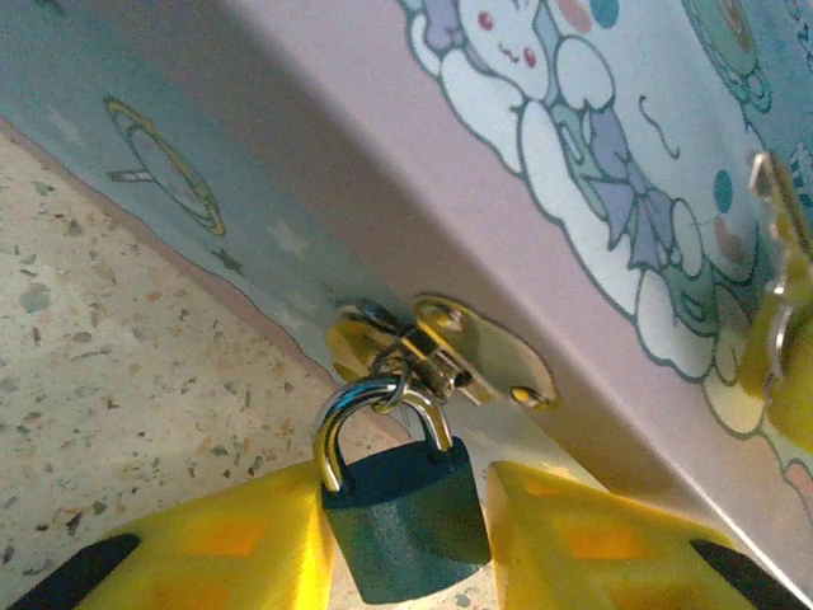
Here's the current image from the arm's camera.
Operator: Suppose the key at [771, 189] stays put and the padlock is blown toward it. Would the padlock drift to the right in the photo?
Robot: yes
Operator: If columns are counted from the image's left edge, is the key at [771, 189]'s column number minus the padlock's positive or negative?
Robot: positive
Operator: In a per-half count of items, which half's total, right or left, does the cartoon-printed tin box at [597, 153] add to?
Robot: right
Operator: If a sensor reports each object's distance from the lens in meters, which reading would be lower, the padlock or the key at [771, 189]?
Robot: the key
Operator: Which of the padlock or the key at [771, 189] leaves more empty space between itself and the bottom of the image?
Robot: the key
